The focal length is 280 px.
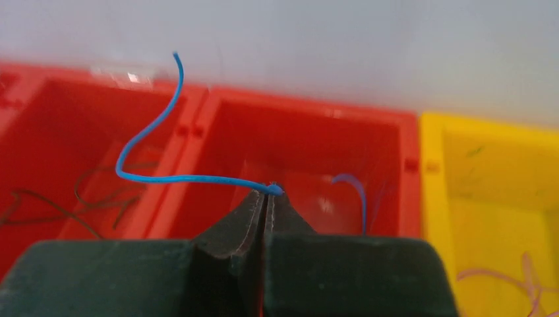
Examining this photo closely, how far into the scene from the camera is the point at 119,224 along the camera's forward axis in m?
0.212

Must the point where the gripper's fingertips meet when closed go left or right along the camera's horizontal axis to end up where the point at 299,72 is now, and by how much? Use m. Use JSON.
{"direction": "right", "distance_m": 0.019}

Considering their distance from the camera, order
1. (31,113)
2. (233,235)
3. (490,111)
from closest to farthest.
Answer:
(233,235)
(490,111)
(31,113)

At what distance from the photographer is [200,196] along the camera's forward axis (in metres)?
0.156

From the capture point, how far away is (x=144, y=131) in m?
0.212

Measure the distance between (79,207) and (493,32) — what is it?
0.926 feet

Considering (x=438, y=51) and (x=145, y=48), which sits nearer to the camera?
(x=438, y=51)

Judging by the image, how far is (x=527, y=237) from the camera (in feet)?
0.619

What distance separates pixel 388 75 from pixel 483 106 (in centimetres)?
5.5

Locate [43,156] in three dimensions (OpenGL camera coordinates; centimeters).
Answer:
(-15.7, 0.0, -18.9)

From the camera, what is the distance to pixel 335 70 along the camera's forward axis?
0.154 meters

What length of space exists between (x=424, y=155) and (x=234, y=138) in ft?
0.381

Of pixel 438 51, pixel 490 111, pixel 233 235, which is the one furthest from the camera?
pixel 490 111

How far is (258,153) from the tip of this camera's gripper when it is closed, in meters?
0.067

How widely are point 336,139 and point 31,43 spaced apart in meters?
0.213

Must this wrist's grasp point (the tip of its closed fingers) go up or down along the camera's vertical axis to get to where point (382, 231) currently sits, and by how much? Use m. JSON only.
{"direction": "down", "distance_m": 0.022}

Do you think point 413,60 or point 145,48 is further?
point 145,48

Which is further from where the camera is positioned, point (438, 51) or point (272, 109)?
point (272, 109)

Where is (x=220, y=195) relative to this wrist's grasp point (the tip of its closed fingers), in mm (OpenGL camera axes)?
(-31, -8, -38)

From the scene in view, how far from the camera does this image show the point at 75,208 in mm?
220

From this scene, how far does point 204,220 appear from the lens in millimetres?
169

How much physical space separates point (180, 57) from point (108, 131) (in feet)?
0.361

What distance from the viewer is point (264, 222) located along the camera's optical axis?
3.72 inches

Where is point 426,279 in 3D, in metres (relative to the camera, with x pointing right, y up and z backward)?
(0.016, -0.013, -0.031)

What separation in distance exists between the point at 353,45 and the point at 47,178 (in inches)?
8.49

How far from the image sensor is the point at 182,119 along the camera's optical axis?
0.529 feet

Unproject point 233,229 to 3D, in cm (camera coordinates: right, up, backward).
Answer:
(-1.3, -2.2, -8.5)
